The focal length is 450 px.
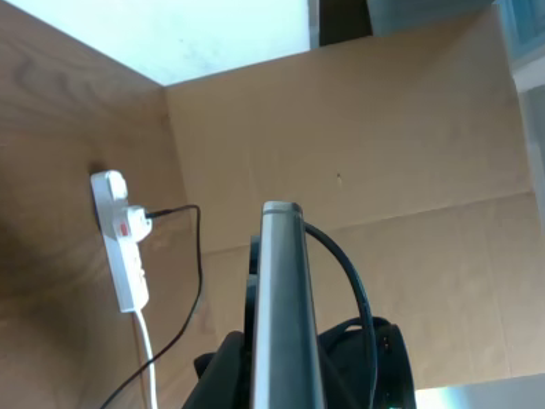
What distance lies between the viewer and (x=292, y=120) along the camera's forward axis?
102.0 centimetres

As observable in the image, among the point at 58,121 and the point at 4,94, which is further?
the point at 58,121

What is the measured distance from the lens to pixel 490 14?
936 mm

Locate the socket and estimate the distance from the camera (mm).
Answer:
(123, 244), 646 mm

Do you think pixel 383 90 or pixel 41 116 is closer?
pixel 41 116

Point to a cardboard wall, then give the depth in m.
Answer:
(381,183), 1.003 m

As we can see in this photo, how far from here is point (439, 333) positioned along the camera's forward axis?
100.7cm

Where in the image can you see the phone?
[284,309]

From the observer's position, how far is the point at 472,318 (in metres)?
0.995

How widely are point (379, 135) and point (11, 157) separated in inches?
29.06

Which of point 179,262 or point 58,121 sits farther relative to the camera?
point 179,262

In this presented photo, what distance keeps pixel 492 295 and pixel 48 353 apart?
0.884m

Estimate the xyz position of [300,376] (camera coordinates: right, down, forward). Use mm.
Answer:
(4, 25, 66)

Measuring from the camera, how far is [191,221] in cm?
107.9

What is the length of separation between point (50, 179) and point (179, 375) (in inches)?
17.74

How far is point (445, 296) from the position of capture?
1.001m

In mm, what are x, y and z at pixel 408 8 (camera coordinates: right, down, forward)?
(297, -428, 967)

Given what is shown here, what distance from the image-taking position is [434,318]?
1008 millimetres

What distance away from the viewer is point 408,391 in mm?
264

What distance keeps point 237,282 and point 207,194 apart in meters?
0.221
